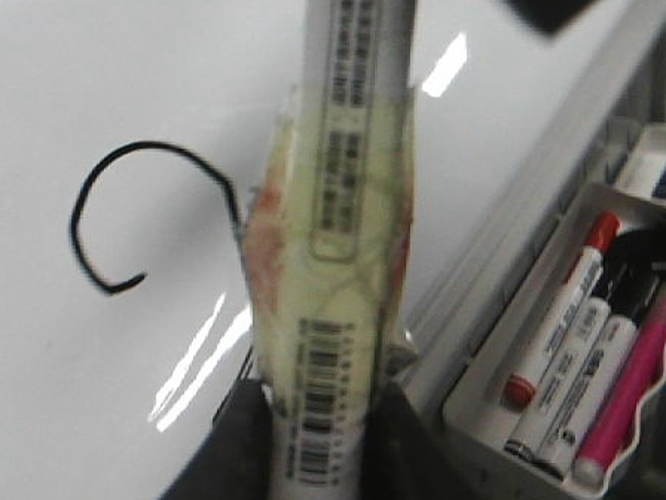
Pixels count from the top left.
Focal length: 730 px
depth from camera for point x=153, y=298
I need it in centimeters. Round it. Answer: Roughly 21 cm.
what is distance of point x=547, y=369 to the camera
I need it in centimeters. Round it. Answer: Roughly 41 cm from the viewpoint.
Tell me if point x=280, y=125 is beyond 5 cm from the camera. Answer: Yes
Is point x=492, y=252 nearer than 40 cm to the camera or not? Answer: Yes
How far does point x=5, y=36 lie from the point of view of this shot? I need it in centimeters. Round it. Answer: It's roughly 21 cm from the lens.
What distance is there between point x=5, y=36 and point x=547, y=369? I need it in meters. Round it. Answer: 0.32 m or so.
